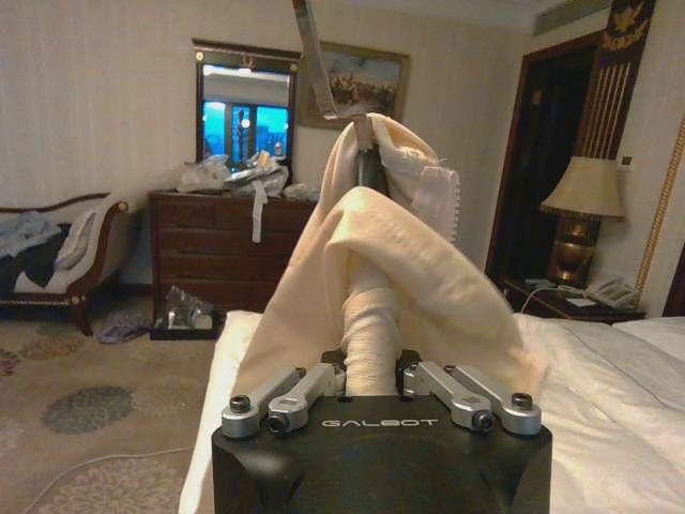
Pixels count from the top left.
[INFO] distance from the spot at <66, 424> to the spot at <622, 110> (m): 3.33
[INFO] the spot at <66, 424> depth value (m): 1.83
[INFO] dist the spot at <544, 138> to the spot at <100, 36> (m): 3.38
